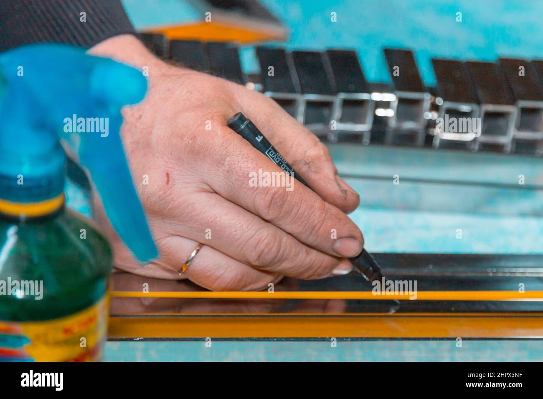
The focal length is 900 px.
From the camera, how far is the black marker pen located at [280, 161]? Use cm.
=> 49.1
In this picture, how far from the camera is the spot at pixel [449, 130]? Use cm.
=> 63.3
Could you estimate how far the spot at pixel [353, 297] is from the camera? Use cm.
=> 49.2
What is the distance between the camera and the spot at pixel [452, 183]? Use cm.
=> 62.0
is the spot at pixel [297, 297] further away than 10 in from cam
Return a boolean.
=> True
